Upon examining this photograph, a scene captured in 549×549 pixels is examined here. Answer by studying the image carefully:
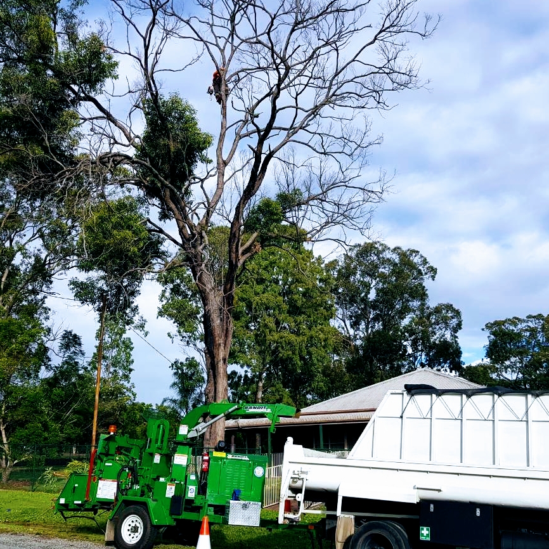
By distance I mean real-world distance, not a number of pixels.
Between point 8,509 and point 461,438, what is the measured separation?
13.7m

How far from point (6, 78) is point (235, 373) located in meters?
26.6

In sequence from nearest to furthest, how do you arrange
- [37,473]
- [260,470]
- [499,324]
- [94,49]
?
[260,470]
[94,49]
[37,473]
[499,324]

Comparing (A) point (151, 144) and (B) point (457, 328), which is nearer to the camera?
(A) point (151, 144)

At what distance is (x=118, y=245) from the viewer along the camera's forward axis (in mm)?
20938

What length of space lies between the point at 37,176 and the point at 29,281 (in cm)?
1564

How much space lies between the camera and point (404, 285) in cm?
5516

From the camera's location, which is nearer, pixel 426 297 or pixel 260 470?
pixel 260 470

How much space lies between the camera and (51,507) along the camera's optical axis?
1772 centimetres

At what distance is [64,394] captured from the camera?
36.2 m

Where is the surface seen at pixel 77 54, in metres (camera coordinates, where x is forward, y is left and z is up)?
(20.83, 6.48, 7.23)

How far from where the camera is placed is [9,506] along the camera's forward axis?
60.5 feet

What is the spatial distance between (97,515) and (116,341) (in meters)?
27.3

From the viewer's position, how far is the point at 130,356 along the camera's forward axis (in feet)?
142

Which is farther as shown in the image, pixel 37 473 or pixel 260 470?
pixel 37 473

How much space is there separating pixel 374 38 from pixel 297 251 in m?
19.1

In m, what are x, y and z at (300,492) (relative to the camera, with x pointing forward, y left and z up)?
(9.62, -0.40, -3.31)

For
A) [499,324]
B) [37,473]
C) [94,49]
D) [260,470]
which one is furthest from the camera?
[499,324]

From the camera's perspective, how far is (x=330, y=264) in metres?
57.8

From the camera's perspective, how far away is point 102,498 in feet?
39.5

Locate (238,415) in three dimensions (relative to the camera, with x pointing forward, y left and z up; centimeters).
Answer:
(1198, 69, -266)

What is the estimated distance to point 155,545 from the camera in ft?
38.9

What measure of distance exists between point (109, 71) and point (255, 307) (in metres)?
22.0
